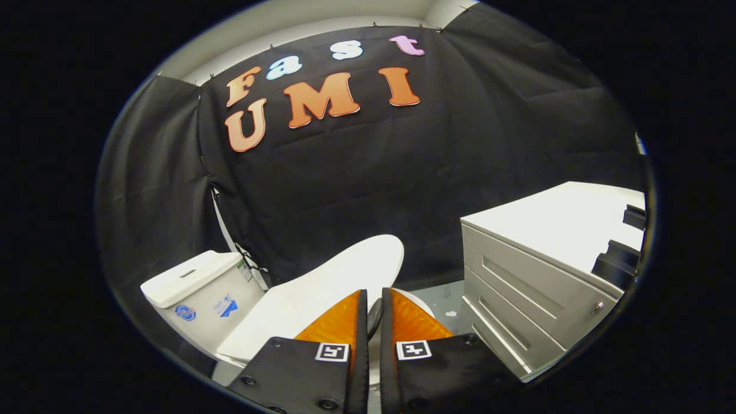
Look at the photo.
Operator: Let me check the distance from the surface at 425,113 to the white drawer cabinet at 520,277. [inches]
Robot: 37.8
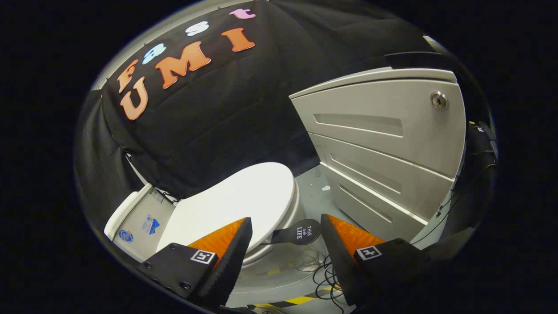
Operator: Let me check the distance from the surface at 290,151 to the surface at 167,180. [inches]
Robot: 47.1
